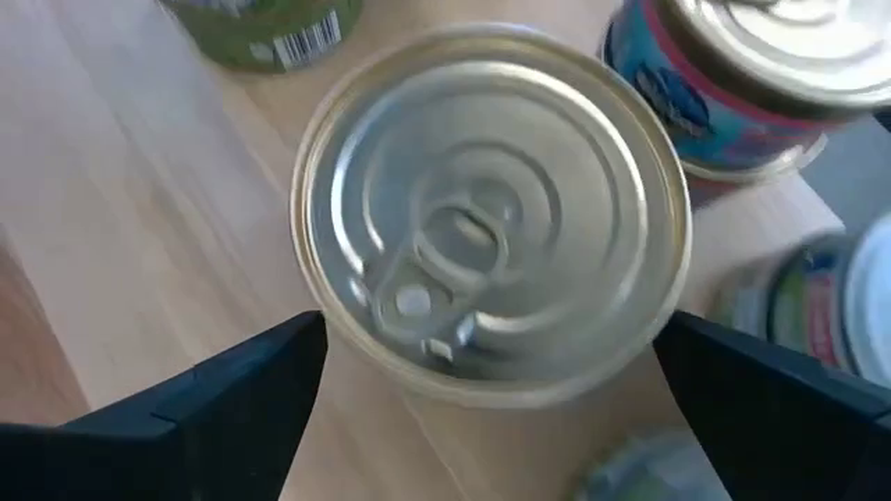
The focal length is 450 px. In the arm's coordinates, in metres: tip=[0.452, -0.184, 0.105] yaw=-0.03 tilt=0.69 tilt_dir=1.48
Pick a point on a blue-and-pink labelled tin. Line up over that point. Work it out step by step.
Blue-and-pink labelled tin: at (724, 96)
Going straight down, the gripper lands at: (495, 327)
Gap right in the image ≈ 0.067 m
Gap up in the image ≈ 0.065 m
Image right, in the arm's axes = (cos(yaw), sin(yaw)) = (cos(-0.03), sin(-0.03)) = (1.000, -0.030)
Image up, in the arm's axes = (-sin(yaw), cos(yaw)) = (0.030, 1.000)
Move = gap right × image right + gap up × image up = 0.067 × (1.000, -0.030) + 0.065 × (0.030, 1.000) = (0.069, 0.063) m
Target = tip + move = (0.452, -0.184) + (0.069, 0.063) = (0.521, -0.121) m
Length of the move = √(0.069² + 0.063²) = 0.093 m
Lined up before moving (within 0.02 m)? 0.093 ≥ 0.02, so no
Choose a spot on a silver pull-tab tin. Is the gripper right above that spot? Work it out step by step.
Silver pull-tab tin: at (489, 209)
Going straight down, the gripper lands at: (495, 327)
Gap right in the image ≈ -0.003 m
Gap up in the image ≈ 0.025 m
Image right, in the arm's axes = (cos(yaw), sin(yaw)) = (cos(-0.03), sin(-0.03)) = (1.000, -0.030)
Image up, in the arm's axes = (-sin(yaw), cos(yaw)) = (0.030, 1.000)
Move = gap right × image right + gap up × image up = -0.003 × (1.000, -0.030) + 0.025 × (0.030, 1.000) = (-0.002, 0.025) m
Target = tip + move = (0.452, -0.184) + (-0.002, 0.025) = (0.450, -0.159) m
Length of the move = √((-0.002)² + 0.025²) = 0.025 m
Lined up (within 0.02 m)? 0.025 ≥ 0.02, so no
